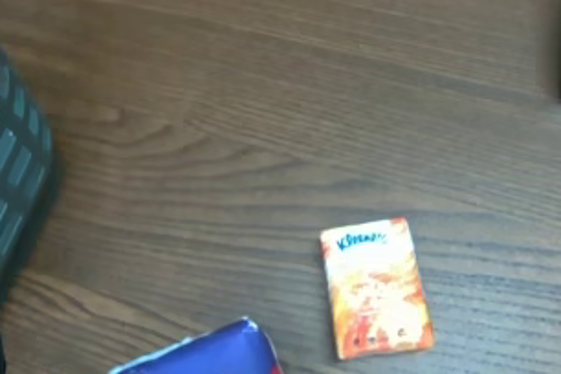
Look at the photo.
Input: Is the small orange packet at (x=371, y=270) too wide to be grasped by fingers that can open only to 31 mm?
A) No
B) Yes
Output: B) Yes
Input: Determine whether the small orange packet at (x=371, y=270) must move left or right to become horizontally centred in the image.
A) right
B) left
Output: B) left
